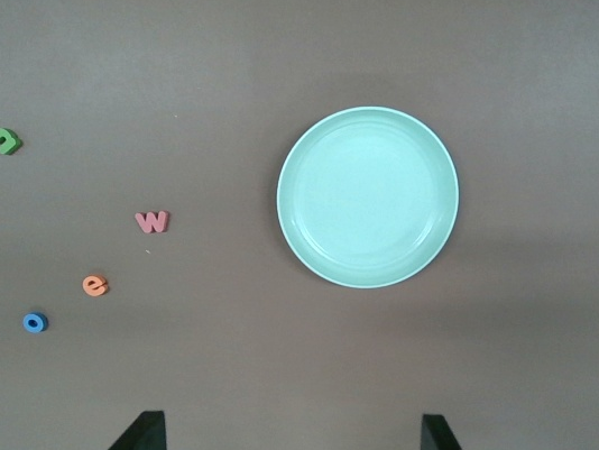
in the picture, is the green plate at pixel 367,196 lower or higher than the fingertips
higher

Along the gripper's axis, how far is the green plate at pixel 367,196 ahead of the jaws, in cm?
34.2 cm

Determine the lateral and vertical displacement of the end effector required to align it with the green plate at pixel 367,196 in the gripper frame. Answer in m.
right by 0.061 m; up by 0.098 m

